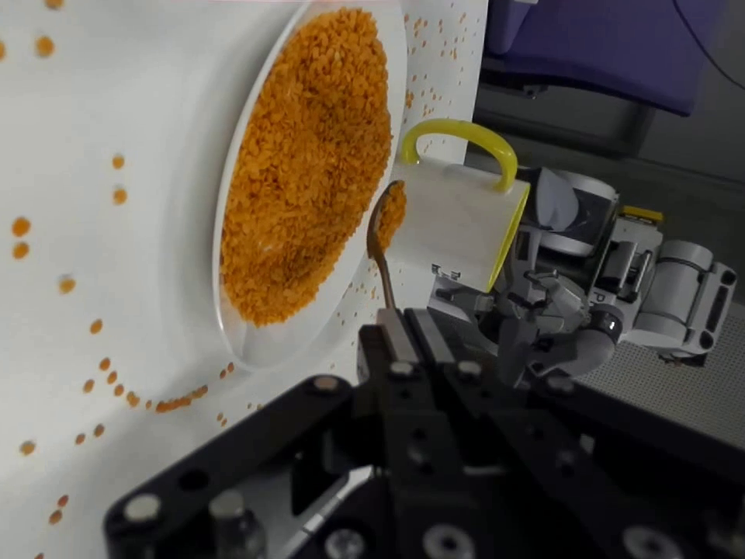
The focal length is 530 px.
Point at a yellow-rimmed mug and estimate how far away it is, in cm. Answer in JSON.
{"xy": [453, 237], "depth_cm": 35.1}
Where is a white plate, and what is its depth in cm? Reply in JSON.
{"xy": [264, 346], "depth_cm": 26.2}
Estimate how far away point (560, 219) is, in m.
1.630
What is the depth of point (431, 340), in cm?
14.5
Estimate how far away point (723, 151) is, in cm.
229.2
